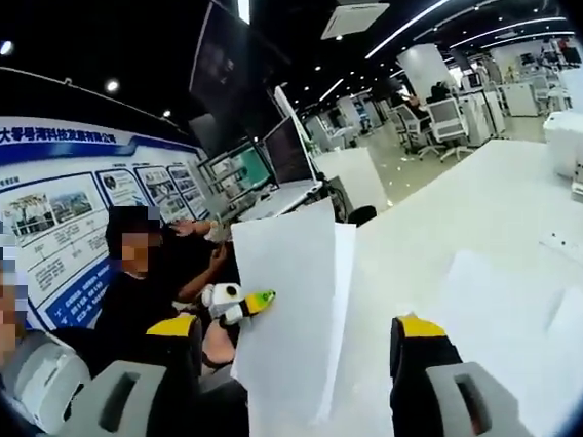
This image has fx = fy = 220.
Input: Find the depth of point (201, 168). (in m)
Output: 5.03
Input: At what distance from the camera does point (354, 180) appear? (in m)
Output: 1.99
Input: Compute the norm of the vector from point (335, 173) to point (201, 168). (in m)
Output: 4.14
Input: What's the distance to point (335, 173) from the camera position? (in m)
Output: 1.97
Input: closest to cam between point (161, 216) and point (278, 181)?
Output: point (278, 181)
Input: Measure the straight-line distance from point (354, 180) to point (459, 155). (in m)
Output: 1.90
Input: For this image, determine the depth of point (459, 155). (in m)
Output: 2.31
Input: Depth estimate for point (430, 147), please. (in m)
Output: 2.91
